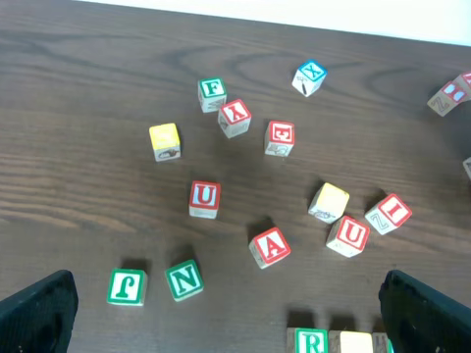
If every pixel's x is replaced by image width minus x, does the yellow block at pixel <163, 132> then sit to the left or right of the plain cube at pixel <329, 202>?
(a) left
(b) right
(b) right
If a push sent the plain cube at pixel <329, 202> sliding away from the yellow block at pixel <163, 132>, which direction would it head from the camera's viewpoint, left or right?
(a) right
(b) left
(a) right
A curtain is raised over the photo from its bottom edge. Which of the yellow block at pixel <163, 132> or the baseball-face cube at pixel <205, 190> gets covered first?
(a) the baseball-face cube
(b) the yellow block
(a) the baseball-face cube
